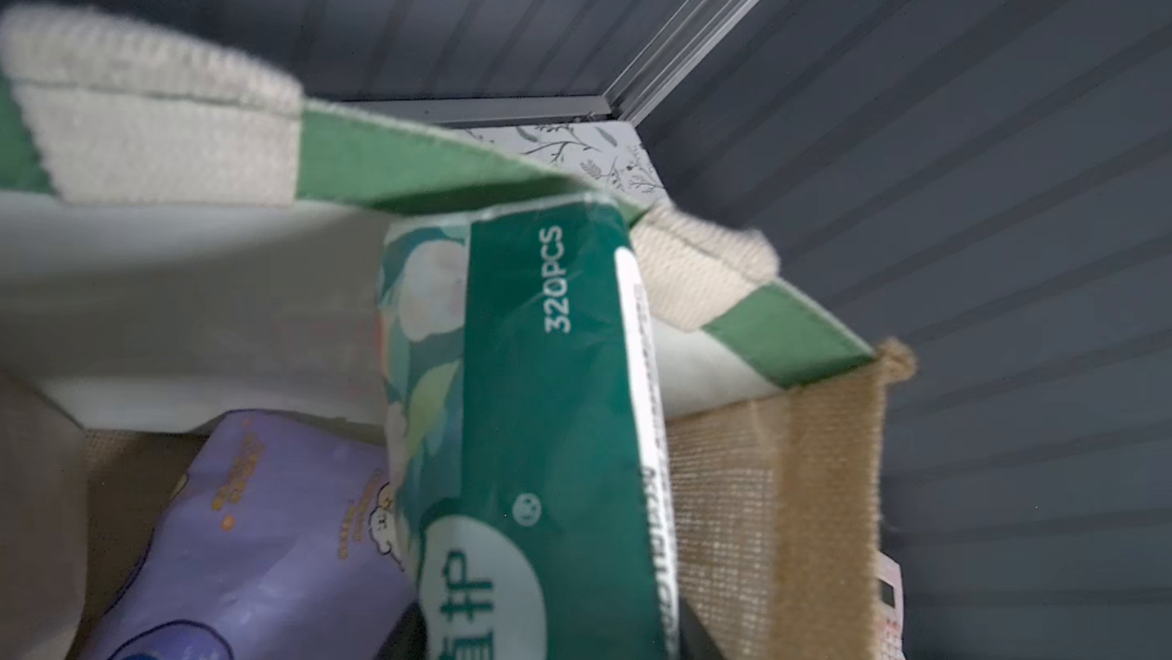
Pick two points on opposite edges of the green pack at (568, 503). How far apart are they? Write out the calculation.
True size: about 4.3 cm
Edge pixels: (396, 516), (668, 497)
Size in the image = sqrt((668 - 396)^2 + (516 - 497)^2) = 273 px
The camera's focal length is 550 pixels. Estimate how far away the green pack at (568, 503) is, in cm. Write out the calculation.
Distance = focal length * true size / size in the image = 550 * 4.3 / 273 = 8.7 cm
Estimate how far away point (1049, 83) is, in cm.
38.8
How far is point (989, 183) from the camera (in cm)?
42.5
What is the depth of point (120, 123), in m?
0.081
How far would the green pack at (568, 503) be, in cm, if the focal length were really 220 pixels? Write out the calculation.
Distance = focal length * true size / size in the image = 220 * 4.3 / 273 = 3.5 cm
